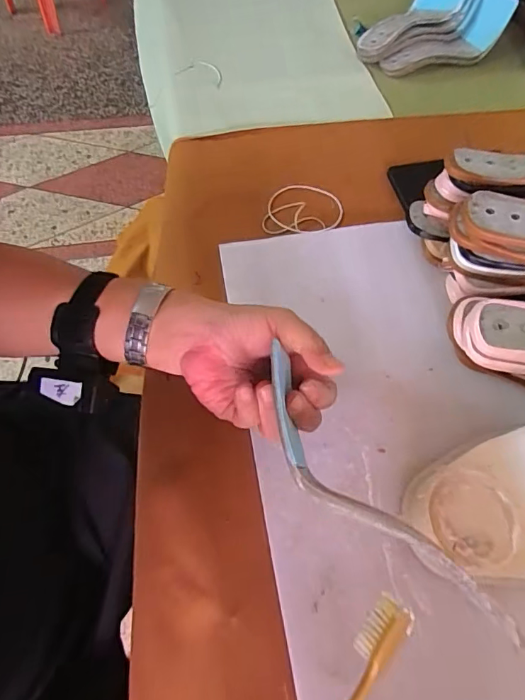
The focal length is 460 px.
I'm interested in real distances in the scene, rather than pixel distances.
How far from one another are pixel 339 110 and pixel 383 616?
1.947 ft

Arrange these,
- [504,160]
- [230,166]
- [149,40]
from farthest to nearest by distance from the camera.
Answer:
1. [149,40]
2. [230,166]
3. [504,160]

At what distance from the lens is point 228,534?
412 mm

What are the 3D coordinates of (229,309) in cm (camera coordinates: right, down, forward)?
(-2.6, -3.7, 36.6)

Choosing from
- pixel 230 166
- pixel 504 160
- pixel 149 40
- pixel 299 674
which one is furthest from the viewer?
pixel 149 40

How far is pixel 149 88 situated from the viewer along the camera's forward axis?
0.632 metres

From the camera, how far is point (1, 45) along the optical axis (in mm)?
1523

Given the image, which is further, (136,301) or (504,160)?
(504,160)

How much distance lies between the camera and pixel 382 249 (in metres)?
0.483

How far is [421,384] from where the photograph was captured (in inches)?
17.78

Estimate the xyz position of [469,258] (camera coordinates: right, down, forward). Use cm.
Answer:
(20.1, -9.4, 43.0)

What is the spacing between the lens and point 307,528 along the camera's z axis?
40.0cm

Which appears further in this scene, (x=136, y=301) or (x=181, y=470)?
(x=181, y=470)

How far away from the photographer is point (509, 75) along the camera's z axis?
64.4 cm

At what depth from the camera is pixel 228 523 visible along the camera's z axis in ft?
1.363

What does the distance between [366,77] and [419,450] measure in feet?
1.637

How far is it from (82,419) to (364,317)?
1.079 ft

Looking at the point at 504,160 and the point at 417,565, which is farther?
the point at 504,160

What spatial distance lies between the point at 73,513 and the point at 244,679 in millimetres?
227

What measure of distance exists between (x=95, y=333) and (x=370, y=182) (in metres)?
0.371

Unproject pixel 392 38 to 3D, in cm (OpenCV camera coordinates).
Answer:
(19.6, -47.1, 60.6)

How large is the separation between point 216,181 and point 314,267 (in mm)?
163

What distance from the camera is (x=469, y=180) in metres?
0.432
